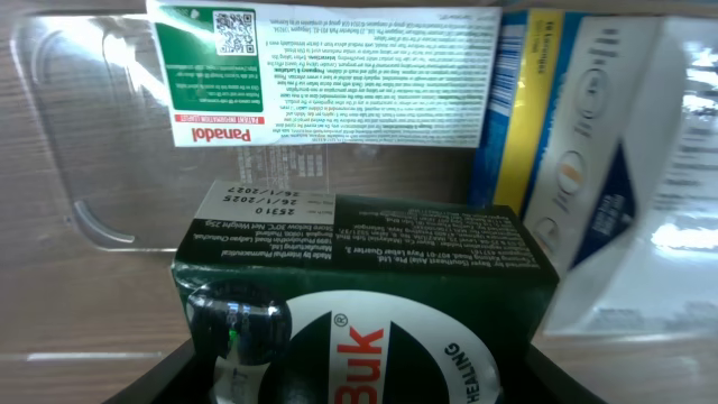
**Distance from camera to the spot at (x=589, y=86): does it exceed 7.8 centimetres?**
Yes

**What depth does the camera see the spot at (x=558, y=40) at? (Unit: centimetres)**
12.8 centimetres

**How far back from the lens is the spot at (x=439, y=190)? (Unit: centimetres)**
19.0 centimetres

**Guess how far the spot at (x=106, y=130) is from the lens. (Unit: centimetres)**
17.0 centimetres

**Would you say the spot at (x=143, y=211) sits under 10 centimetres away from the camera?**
No

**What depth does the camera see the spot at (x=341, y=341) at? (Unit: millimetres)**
66 millimetres

